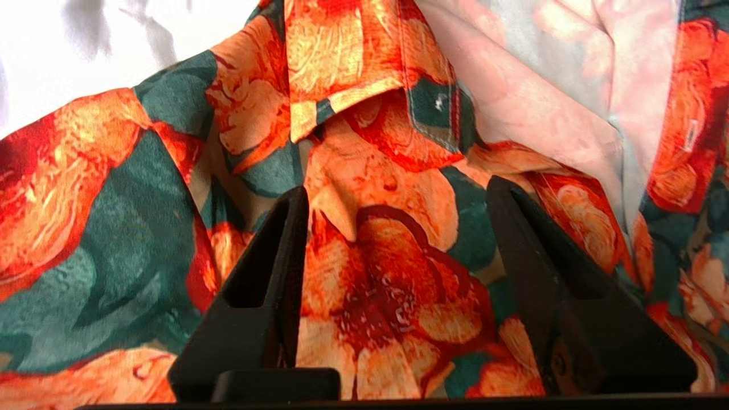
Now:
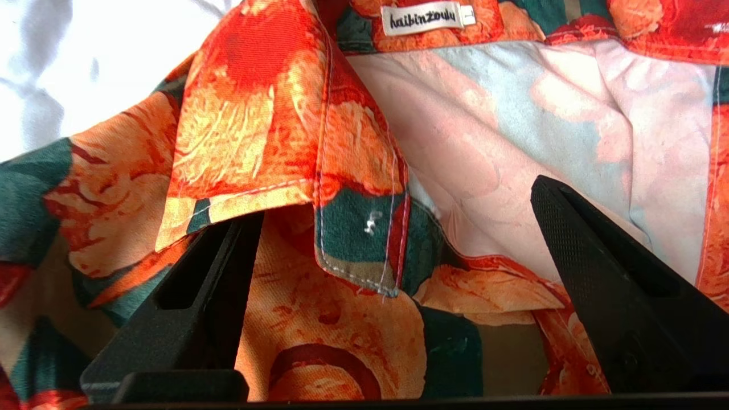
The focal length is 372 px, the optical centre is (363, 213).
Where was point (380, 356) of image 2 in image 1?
[425, 215]
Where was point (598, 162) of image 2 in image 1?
[586, 75]
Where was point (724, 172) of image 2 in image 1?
[681, 78]
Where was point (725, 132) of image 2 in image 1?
[686, 45]
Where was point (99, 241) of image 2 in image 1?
[234, 128]
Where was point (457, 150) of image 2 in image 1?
[474, 65]
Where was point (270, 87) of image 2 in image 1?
[356, 10]
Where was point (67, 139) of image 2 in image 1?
[209, 50]
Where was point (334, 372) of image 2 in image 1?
[395, 224]
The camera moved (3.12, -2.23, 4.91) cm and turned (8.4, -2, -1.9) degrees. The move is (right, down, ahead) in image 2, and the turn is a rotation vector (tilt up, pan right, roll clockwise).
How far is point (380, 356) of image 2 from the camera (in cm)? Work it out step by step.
Match in image 1: (425, 215)
Lens distortion: small
Without the rotation = (425, 215) rotated by (-8.4, 2, 1.9) degrees = (438, 272)
Disparity in y = 272 - 356 = -84 px
Pixels from centre = 272 - 213 = 59 px
Depth = (focal length * move down - pixels from centre * move ahead) / disparity = (372 * (-2.23) - 59 * 4.91) / (-84) = (-829.56 - 289.69) / (-84) = -1119.25 / (-84) = 13.3 cm
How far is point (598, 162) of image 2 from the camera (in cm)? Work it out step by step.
Match in image 1: (586, 75)
Lens distortion: small
Without the rotation = (586, 75) rotated by (-8.4, 2, 1.9) degrees = (598, 139)
Disparity in y = 139 - 162 = -23 px
Pixels from centre = 139 - 213 = -74 px
Depth = (focal length * move down - pixels from centre * move ahead) / disparity = (372 * (-2.23) - (-74) * 4.91) / (-23) = (-829.56 - (-363.34)) / (-23) = -466.22 / (-23) = 20.3 cm
